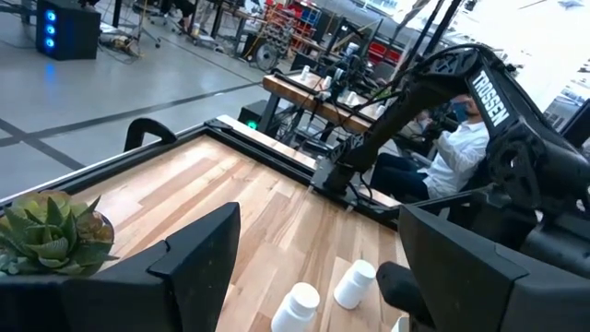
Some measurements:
For the fingers to point straight at the bottle at [353, 286], how much horizontal and vertical travel is needed? Round it. Answer: right by 3 in, down by 11 in
The plant at [56, 233]: still ahead of the fingertips after they advance 2 in in the direction they face? Return a boolean. Answer: true
Estimate how far the plant at [56, 233] sits to the left or right of the gripper tips. Round it. Answer: left by 9 in
wrist camera vertical offset from the gripper axis to the white cap at [304, 299]
Round it. Answer: down by 8 in
I'd like the distance from the camera to the bottle at [353, 286]. Round it. Answer: 18 in
